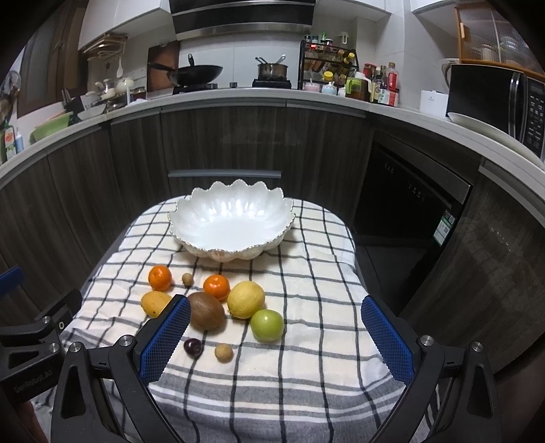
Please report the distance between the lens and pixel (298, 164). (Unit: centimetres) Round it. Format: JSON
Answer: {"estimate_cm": 94}
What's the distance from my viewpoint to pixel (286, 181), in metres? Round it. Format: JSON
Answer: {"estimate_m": 0.99}
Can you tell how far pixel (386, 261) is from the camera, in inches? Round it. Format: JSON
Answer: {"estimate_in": 28}
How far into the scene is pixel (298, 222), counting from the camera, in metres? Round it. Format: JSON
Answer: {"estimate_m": 0.54}
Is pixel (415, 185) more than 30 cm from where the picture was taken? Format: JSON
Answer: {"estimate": true}
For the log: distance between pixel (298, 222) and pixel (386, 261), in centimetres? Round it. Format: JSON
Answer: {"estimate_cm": 43}
